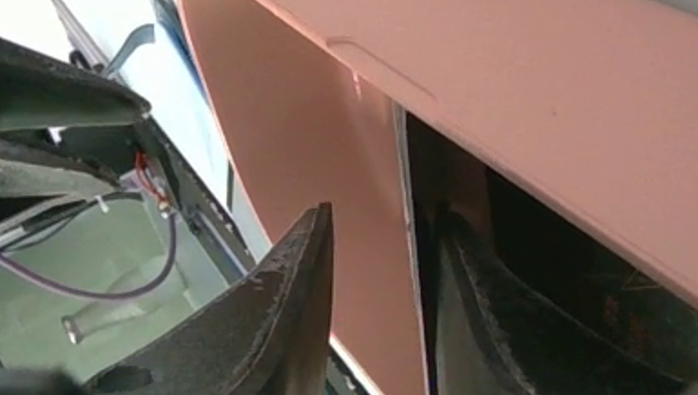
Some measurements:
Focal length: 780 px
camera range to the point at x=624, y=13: 11 cm
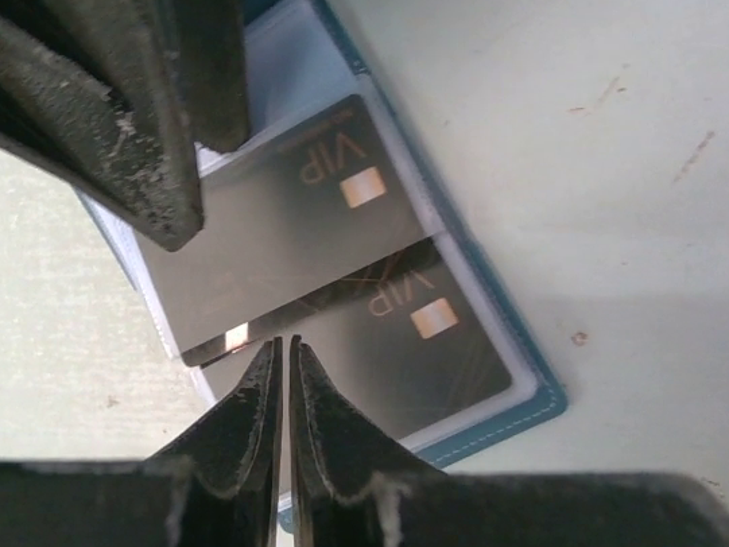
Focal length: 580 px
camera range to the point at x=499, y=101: 17 cm
